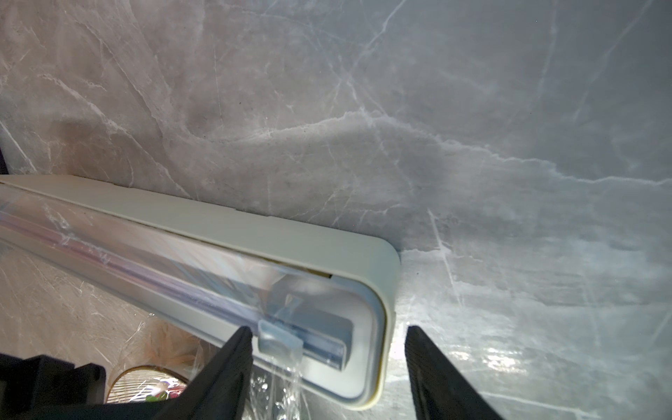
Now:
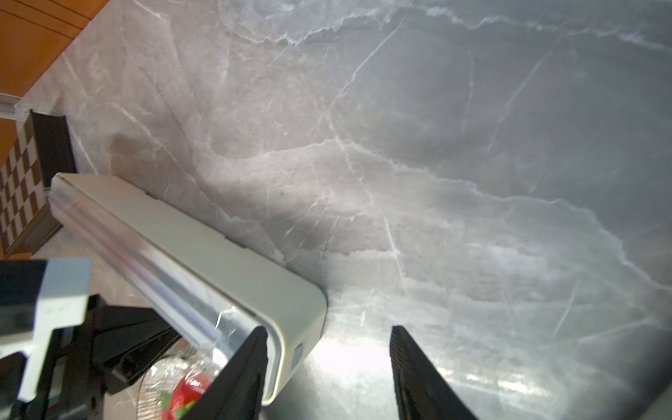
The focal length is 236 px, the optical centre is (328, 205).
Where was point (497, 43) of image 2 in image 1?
out of view
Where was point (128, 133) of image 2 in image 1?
[71, 113]
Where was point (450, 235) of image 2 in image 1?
[518, 228]
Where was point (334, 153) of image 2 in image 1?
[358, 130]
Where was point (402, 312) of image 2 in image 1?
[453, 323]
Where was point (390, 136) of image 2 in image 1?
[436, 105]
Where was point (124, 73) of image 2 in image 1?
[56, 32]
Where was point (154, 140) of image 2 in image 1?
[107, 120]
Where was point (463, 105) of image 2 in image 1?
[540, 61]
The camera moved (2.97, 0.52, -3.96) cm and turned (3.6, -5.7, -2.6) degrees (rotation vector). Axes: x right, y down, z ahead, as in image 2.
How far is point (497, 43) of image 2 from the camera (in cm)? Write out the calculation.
Same point in image 1: out of view, so can't triangulate
Depth ≈ 13.2 cm
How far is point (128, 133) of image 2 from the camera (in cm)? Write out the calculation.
Same point in image 1: (71, 113)
Lens distortion: small
Without the rotation = (71, 113) rotated by (-3.6, 5.7, 2.6) degrees = (126, 128)
Disparity in y = 128 - 133 = -5 px, too small to triangulate
Depth ≈ 31.8 cm
